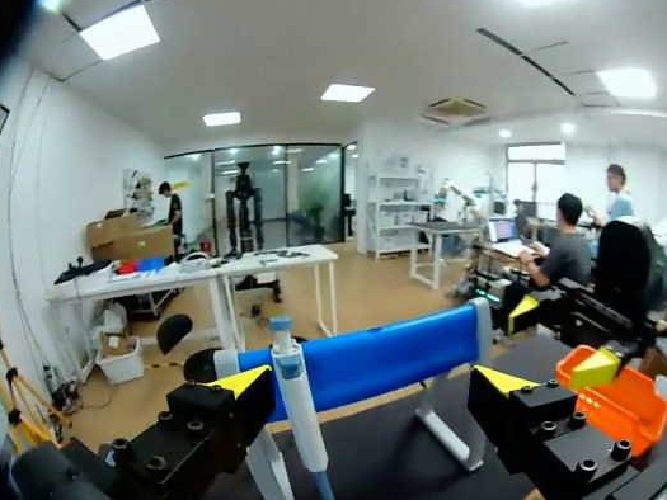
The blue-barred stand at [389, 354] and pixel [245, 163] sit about 10 ft from each other.
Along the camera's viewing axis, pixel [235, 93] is 10 ft out.
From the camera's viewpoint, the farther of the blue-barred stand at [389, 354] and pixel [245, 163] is pixel [245, 163].
